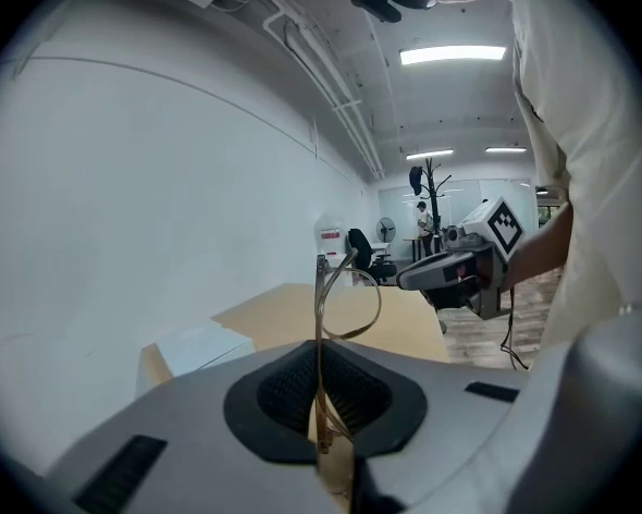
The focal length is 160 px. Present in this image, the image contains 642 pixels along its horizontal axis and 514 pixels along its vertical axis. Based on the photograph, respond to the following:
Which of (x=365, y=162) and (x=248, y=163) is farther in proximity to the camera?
(x=365, y=162)

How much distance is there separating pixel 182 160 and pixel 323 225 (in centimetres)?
133.6

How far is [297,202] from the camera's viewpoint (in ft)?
4.843

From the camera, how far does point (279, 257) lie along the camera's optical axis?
1.241 metres

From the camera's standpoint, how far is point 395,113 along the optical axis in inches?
96.60

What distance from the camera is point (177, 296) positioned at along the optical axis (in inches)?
23.30

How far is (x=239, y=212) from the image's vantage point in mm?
925

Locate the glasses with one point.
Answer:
(347,303)

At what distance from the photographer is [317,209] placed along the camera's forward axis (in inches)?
71.17

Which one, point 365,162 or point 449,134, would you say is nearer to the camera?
point 449,134

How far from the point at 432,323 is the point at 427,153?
4230mm

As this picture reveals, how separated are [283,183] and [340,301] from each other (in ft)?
3.454

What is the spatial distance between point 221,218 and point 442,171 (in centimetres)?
524.7

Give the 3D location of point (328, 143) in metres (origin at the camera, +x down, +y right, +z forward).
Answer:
(-1.716, 0.117, 2.177)

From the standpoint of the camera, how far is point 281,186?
4.180ft

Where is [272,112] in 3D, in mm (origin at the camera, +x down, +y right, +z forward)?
(-1295, -424, 1147)

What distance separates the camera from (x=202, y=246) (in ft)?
2.354

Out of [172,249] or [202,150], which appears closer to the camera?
[172,249]
